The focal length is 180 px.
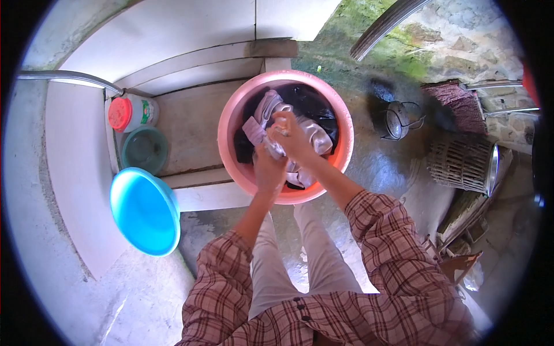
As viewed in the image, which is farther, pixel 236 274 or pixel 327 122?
pixel 327 122

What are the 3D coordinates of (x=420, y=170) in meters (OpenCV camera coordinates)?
(1.253, 0.069, 1.155)

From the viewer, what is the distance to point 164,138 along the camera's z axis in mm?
750

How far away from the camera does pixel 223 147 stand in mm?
494

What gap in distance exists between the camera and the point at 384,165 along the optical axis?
1113 millimetres

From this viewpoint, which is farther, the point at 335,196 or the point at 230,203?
the point at 230,203

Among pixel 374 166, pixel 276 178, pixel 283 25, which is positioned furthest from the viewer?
pixel 374 166

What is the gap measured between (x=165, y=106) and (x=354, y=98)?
1123 mm

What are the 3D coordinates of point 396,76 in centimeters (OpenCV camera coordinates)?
(77.8, -55.1, 84.6)

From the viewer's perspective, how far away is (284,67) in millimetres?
573

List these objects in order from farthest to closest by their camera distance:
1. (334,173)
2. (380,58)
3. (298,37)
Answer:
(380,58) → (298,37) → (334,173)

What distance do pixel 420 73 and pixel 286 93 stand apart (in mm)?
947

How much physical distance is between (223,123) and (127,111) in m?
0.458

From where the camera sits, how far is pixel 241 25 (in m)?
0.434

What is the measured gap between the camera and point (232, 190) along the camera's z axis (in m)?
0.649

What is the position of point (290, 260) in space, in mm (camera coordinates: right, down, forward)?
(108, 701, 1130)

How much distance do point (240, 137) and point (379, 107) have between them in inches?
40.66

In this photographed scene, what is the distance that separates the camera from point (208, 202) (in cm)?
66.2

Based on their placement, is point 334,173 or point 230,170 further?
point 230,170

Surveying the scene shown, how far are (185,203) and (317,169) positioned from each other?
22.29 inches

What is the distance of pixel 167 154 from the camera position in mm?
783

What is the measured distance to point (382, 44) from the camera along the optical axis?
1.803ft

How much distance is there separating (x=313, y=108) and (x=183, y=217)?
1.047 meters
